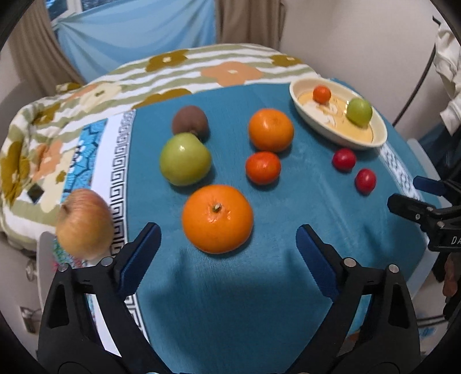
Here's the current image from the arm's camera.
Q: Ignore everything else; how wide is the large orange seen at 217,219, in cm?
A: 5.8 cm
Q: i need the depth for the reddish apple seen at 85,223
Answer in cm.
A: 11.2 cm
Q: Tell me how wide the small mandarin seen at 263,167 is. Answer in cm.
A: 3.7 cm
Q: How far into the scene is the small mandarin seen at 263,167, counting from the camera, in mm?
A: 176 mm
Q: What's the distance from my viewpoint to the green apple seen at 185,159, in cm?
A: 16.5 cm
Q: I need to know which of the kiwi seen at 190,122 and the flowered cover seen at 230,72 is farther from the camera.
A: The flowered cover
